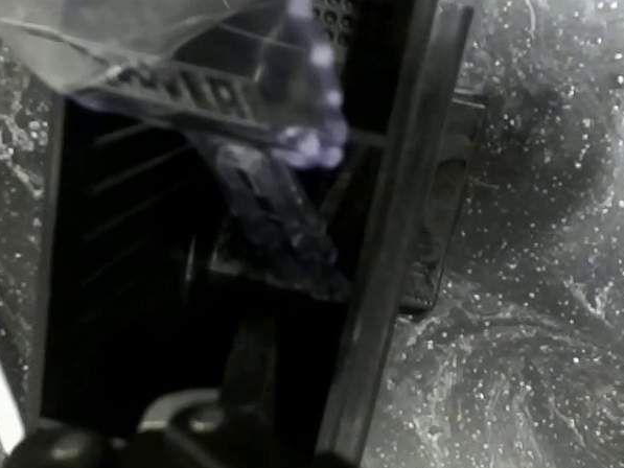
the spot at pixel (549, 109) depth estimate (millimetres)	237
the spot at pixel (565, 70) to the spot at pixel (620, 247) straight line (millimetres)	59
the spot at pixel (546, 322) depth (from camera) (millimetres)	255
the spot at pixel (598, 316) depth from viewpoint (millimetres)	252
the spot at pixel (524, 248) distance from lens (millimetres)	250
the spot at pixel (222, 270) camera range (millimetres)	248
